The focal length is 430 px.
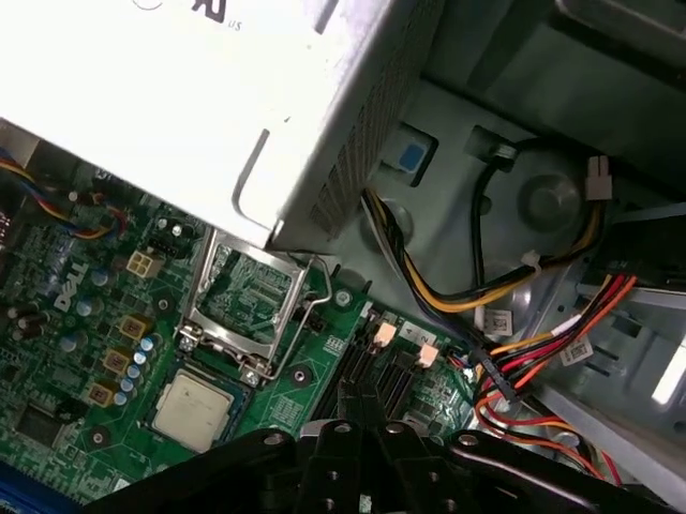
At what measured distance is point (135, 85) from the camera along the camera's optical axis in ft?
0.20

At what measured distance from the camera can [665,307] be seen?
0.476 feet

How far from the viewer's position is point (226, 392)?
8.03 inches

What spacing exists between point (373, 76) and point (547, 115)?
14.4cm

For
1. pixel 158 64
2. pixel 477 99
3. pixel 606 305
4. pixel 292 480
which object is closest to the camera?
pixel 158 64

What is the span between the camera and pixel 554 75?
0.15 metres

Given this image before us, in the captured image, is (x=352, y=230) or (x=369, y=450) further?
(x=352, y=230)

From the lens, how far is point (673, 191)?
7.58 inches

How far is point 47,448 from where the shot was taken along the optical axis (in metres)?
0.21

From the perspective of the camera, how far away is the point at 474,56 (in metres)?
0.17

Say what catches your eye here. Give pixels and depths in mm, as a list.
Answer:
- cpu (193, 407): 202 mm
- motherboard (64, 320): 211 mm

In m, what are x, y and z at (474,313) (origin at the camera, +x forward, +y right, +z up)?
(0.207, 0.065, -0.023)

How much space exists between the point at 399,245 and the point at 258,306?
0.07 meters

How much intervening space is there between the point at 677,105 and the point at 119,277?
9.40 inches

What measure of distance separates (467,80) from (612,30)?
0.14 m

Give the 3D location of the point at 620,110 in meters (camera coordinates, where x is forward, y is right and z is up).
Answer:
(0.155, 0.103, 0.057)

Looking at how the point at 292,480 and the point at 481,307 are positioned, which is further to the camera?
the point at 481,307

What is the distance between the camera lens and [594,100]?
157mm
